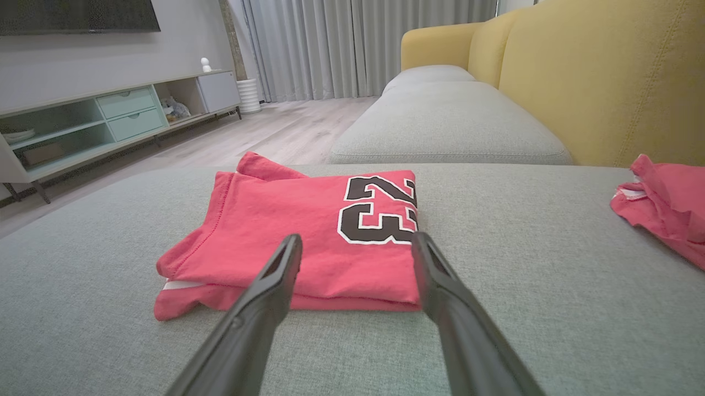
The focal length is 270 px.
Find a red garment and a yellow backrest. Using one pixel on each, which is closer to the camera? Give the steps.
Red garment: pixel (272, 202), depth ~ 25.2 cm
Yellow backrest: pixel (603, 64), depth ~ 50.6 cm
Comparison: 25.2 < 50.6
Closer to the camera: red garment
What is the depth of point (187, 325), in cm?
20.5
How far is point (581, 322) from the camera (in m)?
0.173
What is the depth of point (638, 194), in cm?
26.9
